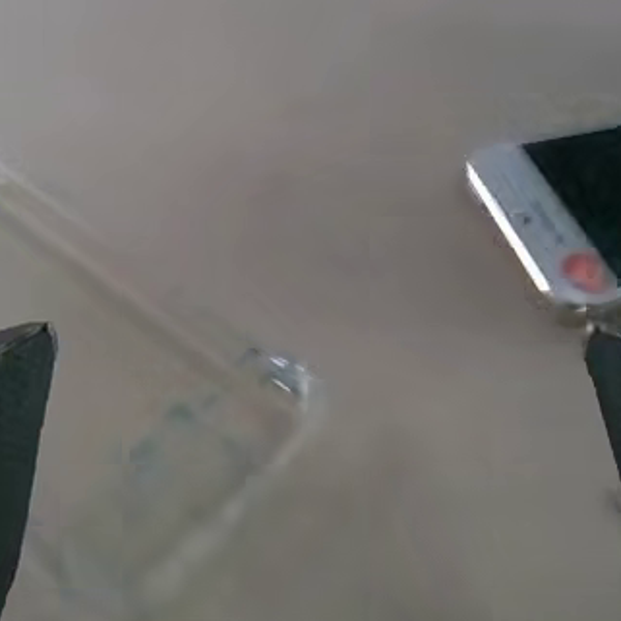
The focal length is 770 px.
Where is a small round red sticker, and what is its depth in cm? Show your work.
Position in the image: (583, 269)
Edge pixels: (569, 254), (604, 290)
Span in the image = sqrt((604 - 569)^2 + (290 - 254)^2) = 50 px
True span ≈ 1.1 cm
Depth = focal length * true span / span in the image = 770 * 1.1 / 50 = 16.9 cm
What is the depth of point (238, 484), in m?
0.147
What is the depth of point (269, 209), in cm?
18.8
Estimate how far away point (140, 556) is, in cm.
13.8
